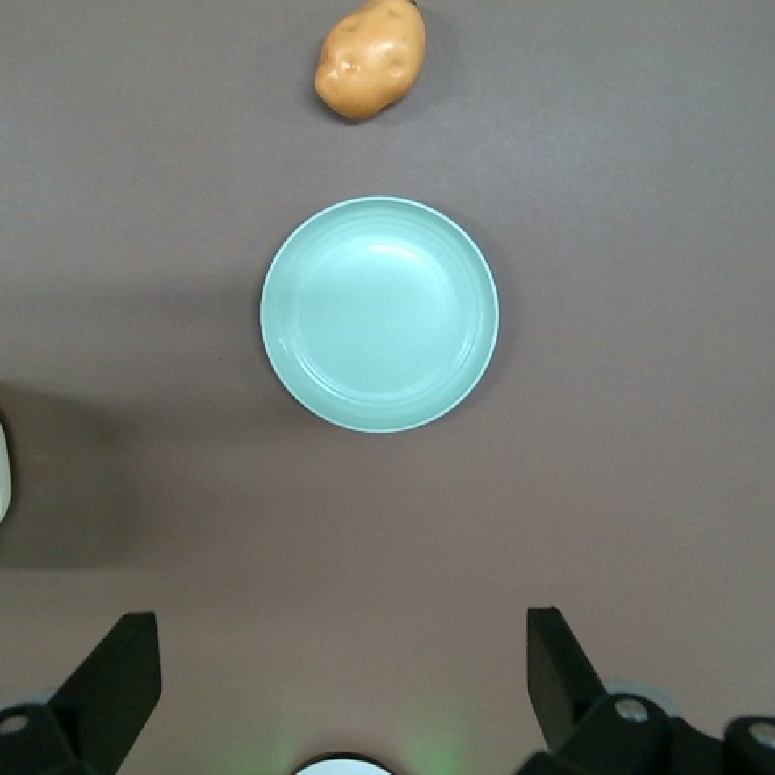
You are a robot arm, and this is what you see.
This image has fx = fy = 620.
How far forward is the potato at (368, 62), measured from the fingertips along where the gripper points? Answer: Roughly 328 millimetres ahead of the tips.
